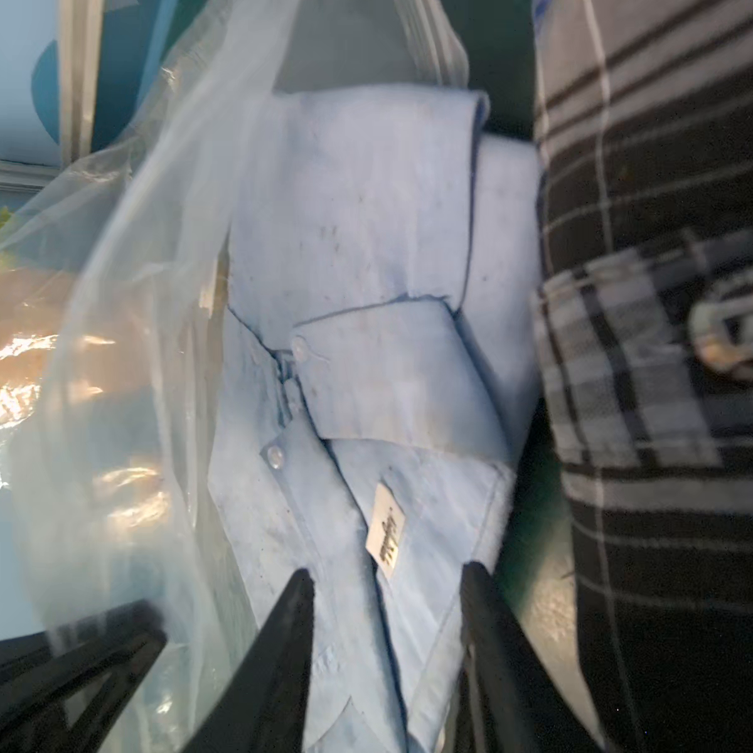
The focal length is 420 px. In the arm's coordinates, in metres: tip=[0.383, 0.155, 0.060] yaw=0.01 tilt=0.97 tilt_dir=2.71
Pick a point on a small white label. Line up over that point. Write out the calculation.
Small white label: pixel (388, 524)
Going straight down, the gripper lands at: (527, 539)
Offset right in the picture ≈ -0.045 m
Offset up in the picture ≈ -0.008 m (measured in the arm's xy plane; from this camera angle, the point appears above the landing spot)
Picture right, in the arm's axes = (cos(yaw), sin(yaw)) = (cos(0.01), sin(0.01)) = (1.000, 0.010)
Picture up, in the arm's axes = (-sin(yaw), cos(yaw)) = (-0.010, 1.000)
Move = offset right × picture right + offset up × picture up = -0.045 × (1.000, 0.010) + (-0.008) × (-0.010, 1.000) = (-0.045, -0.008) m
New position = tip + move = (0.383, 0.155) + (-0.045, -0.008) = (0.338, 0.147) m
Length of the move = √((-0.045)² + (-0.008)²) = 0.046 m
Lined up already (within 0.02 m)? 0.046 ≥ 0.02, so no
